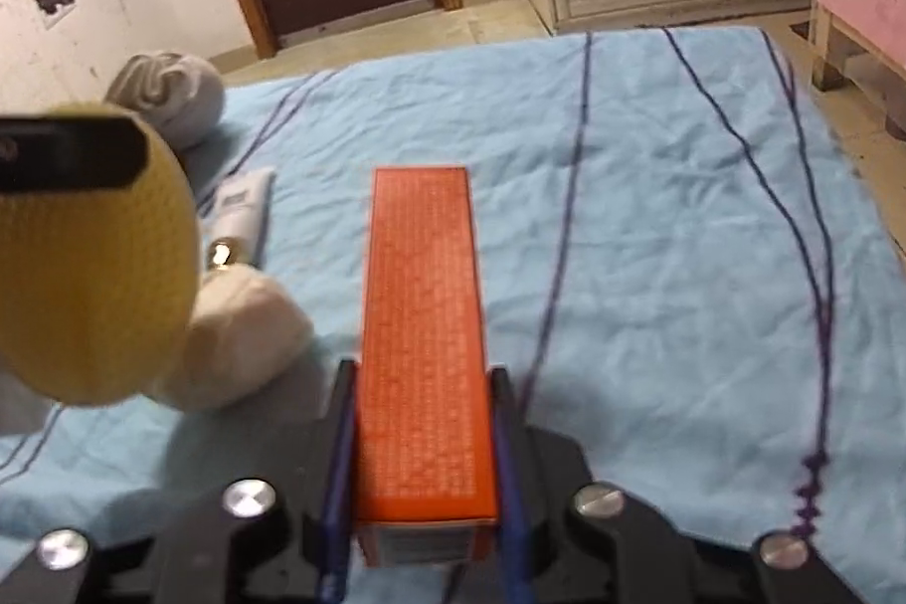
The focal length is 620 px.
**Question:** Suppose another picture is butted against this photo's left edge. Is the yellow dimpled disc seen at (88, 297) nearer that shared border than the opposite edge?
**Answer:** yes

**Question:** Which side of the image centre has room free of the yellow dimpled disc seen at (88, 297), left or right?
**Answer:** right

